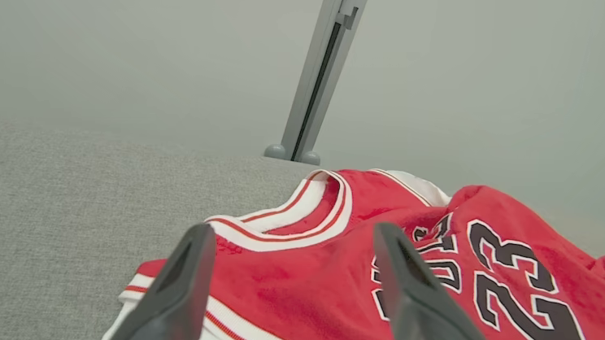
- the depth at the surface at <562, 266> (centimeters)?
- It's about 29.8 cm away.
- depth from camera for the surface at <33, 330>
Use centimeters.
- Estimated at 17.5 cm.
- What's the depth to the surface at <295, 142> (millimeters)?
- 788 mm or so.
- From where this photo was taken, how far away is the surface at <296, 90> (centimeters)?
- It's 73.2 cm away.
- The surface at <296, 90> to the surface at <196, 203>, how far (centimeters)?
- I get 46.7 cm.
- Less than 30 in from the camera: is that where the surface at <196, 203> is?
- yep
